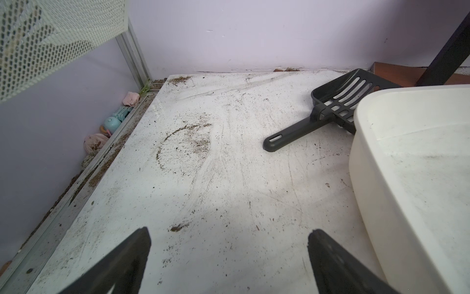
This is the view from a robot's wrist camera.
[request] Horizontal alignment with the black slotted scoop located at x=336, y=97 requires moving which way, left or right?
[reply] right
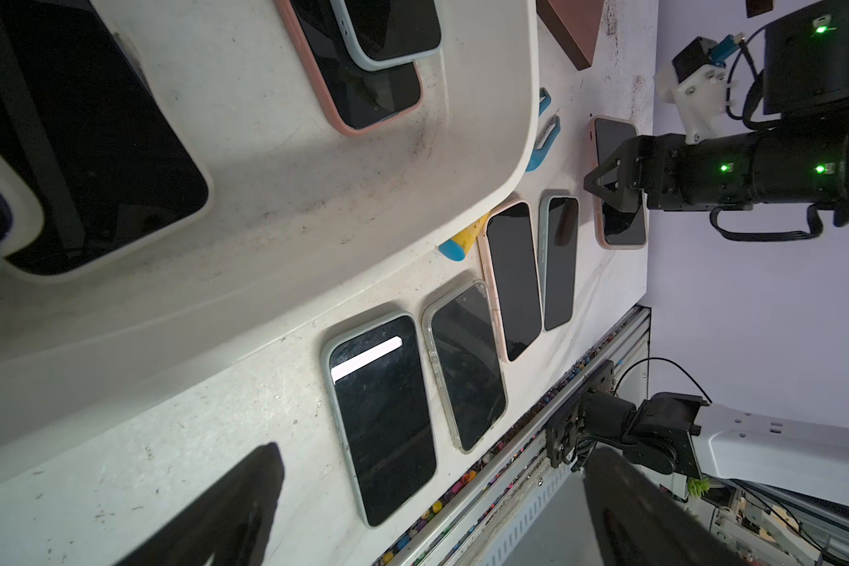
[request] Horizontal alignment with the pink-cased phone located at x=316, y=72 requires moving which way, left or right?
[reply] left
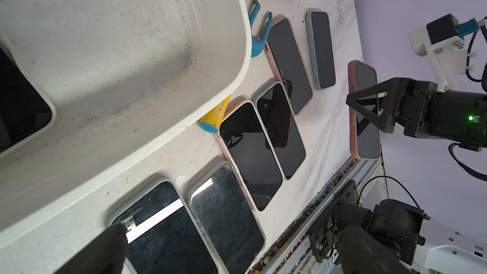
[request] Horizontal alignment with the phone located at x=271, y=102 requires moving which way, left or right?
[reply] right
